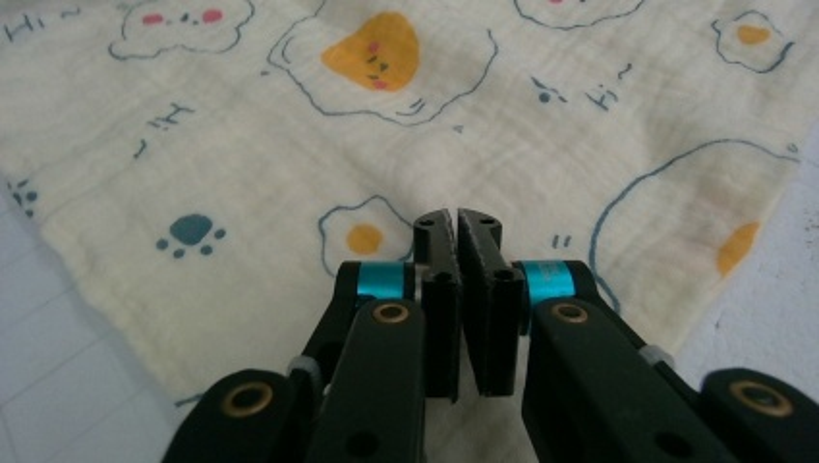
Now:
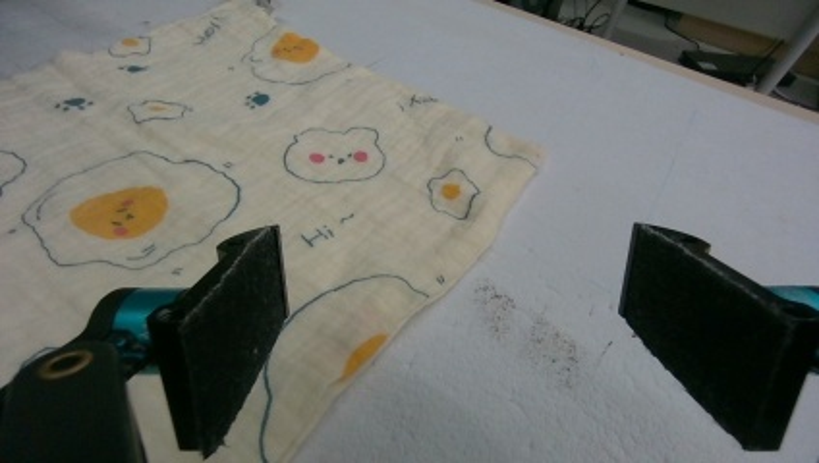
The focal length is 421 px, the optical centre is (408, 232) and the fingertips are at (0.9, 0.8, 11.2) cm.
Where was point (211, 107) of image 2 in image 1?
out of view
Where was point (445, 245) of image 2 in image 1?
[768, 108]
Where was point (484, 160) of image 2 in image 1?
[787, 3]
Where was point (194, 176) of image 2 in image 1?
[428, 22]
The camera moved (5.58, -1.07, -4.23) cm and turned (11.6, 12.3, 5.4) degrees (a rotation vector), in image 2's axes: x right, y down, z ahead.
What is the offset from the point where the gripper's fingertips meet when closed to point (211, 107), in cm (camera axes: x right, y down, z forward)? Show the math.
Same point in image 1: out of view, so can't triangulate
Depth by eye ≈ 24.9 cm
Right of the camera = (x − centre x) × depth ÷ focal length = (211 − 408) × 24.9 ÷ 421 = -11.7 cm
Down from the camera = (y − centre y) × depth ÷ focal length = (107 − 232) × 24.9 ÷ 421 = -7.4 cm
Offset = (right, down, depth) − fingertips = (-11.7, -7.4, 24.9) − (0.9, 0.8, 11.2) = (-12.6, -8.2, 13.7) cm
Between the fingers? no
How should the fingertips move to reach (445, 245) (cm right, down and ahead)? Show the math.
Same point in image 1: (768, 108)
Lens distortion: small
Without the rotation = (768, 108) rotated by (-11.6, -12.3, -5.4) degrees = (617, 183)
Parallax in x = 617 − 445 = 172 px
Pixels from centre = 617 − 408 = 209 px
Depth = (focal length × move right − pixels from centre × move ahead) ÷ parallax = (421 × 5.58 − 209 × (-4.23)) ÷ 172 = (2349.18 − (-884.07)) ÷ 172 = 3233.25 ÷ 172 = 18.8 cm
Right of the camera = (x − centre x) × depth ÷ focal length = (445 − 408) × 18.8 ÷ 421 = 1.7 cm
Down from the camera = (y − centre y) × depth ÷ focal length = (245 − 232) × 18.8 ÷ 421 = 0.6 cm
Offset = (right, down, depth) − fingertips = (1.7, 0.6, 18.8) − (0.9, 0.8, 11.2) = (0.8, -0.2, 7.6) cm
Between the fingers? no
